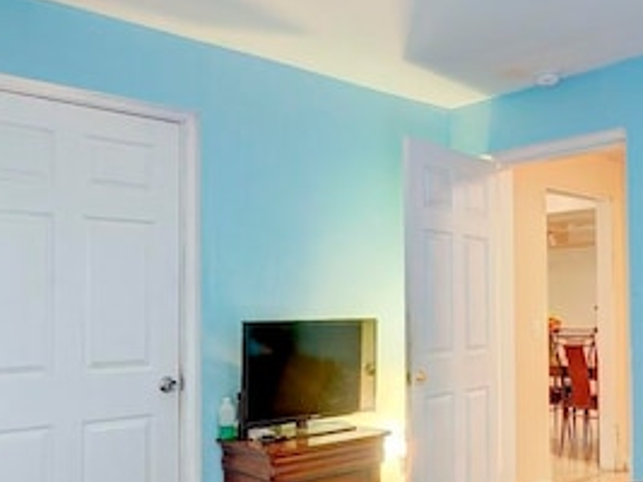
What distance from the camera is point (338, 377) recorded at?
3.35 metres

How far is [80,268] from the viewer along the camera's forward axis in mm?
2982

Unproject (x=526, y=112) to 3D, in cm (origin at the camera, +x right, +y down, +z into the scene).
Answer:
(108, -67, 385)

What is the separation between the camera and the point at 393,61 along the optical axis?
348cm

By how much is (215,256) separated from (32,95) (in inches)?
36.4

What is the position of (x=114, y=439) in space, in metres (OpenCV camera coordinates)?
(-0.81, 0.79, 3.03)

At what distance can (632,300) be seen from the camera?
10.8 feet

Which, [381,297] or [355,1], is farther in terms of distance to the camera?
[381,297]

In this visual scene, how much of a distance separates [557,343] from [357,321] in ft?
15.3

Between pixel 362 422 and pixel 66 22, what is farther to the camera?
pixel 362 422

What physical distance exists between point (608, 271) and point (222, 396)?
3424 millimetres

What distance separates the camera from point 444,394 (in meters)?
3.57

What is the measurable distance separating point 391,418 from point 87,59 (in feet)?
7.13

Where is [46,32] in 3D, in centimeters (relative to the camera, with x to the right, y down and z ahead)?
(-100, -76, 291)

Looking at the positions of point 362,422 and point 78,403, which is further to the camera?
point 362,422

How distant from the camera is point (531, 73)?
3.59 m

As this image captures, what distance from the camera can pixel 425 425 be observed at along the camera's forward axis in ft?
11.2

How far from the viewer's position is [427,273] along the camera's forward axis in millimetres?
3500

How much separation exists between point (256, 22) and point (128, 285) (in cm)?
116

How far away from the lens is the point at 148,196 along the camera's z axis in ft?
10.4

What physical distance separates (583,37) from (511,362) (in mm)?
1868
